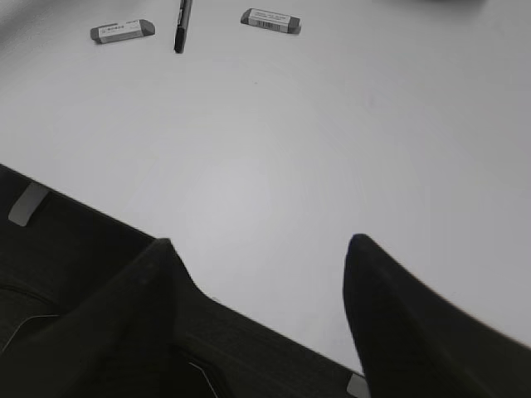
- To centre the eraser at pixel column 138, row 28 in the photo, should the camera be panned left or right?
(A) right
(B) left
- (B) left
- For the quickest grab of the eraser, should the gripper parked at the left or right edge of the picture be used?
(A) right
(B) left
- (B) left
